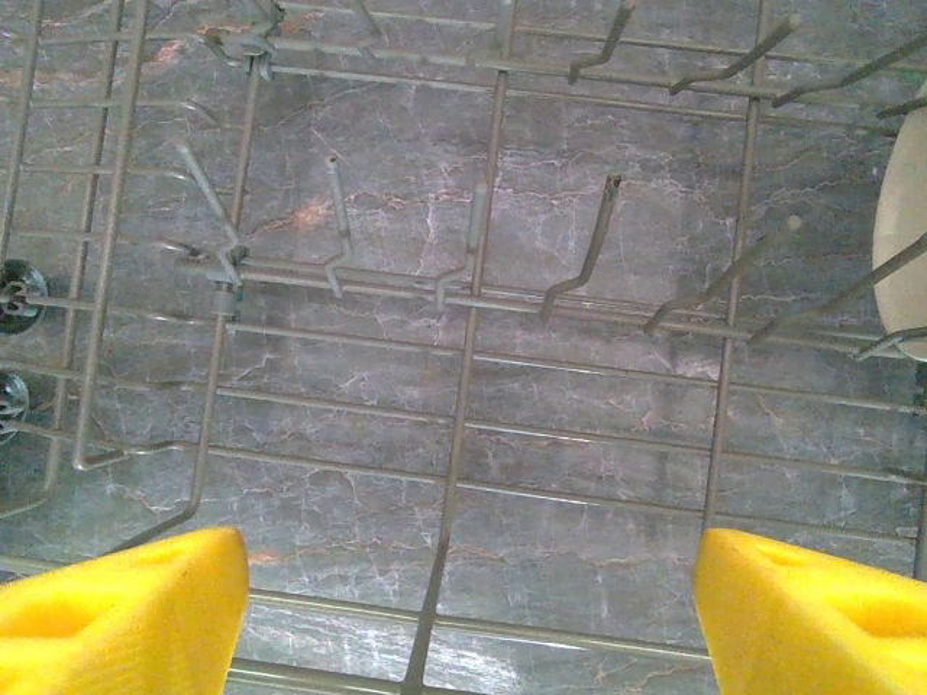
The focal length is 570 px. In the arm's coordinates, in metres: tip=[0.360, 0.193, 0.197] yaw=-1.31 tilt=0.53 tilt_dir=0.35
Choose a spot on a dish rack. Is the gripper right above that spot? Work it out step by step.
Dish rack: at (262, 47)
Where the gripper would land: (491, 445)
Error right in the picture ≈ -0.097 m
Error up in the picture ≈ 0.176 m
Picture right, in the arm's axes = (cos(yaw), sin(yaw)) = (cos(-1.31), sin(-1.31)) = (0.258, -0.966)
Picture up, in the arm's axes = (-sin(yaw), cos(yaw)) = (0.966, 0.258)
Move = error right * picture right + error up * picture up = -0.097 * (0.258, -0.966) + 0.176 * (0.966, 0.258) = (0.145, 0.139) m
New position = tip + move = (0.360, 0.193) + (0.145, 0.139) = (0.505, 0.332) m
Length of the move = sqrt(0.145^2 + 0.139^2) = 0.201 m
Lined up (within 0.02 m)? 0.201 >= 0.02, so no
